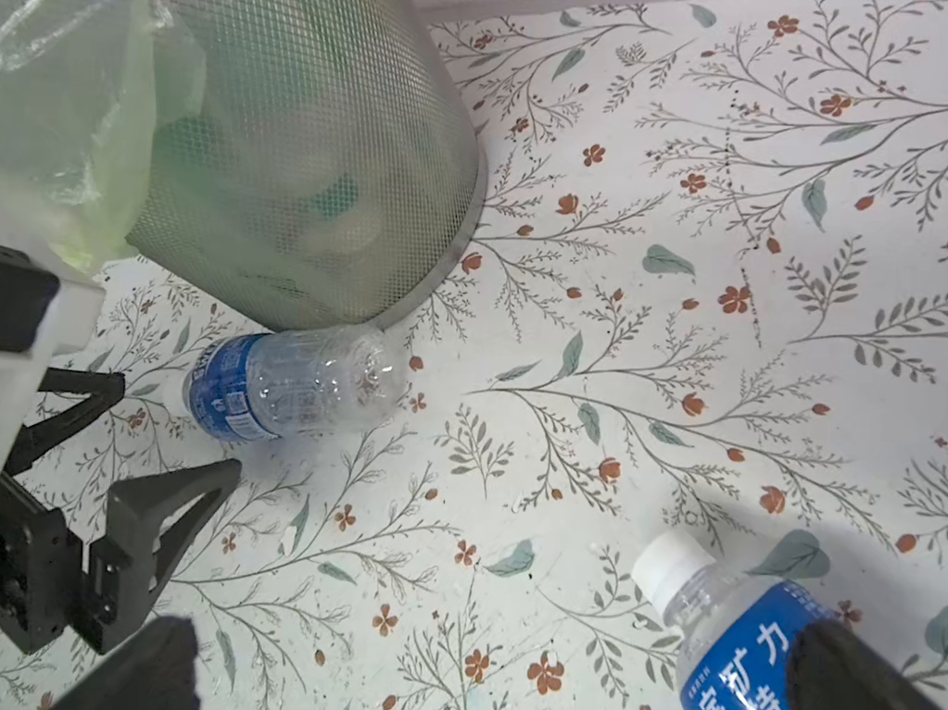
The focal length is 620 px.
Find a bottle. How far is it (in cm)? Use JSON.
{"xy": [291, 382], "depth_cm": 37.1}
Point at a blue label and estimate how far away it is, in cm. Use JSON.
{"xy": [736, 691], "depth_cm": 21.2}
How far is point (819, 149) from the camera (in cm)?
36.4
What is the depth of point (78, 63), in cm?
23.4
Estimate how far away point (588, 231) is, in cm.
40.3
